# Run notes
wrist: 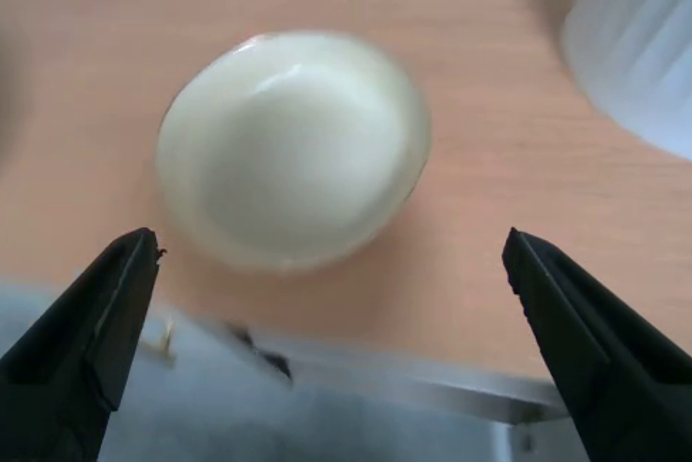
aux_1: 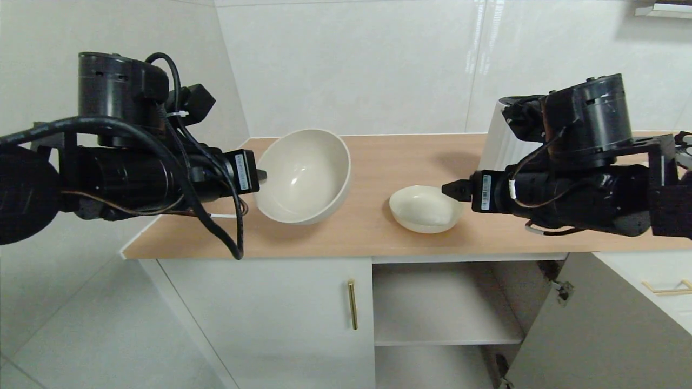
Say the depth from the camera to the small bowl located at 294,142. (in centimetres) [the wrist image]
28.1
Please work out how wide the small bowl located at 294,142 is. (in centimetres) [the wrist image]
15.1
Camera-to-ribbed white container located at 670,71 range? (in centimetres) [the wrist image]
21.0
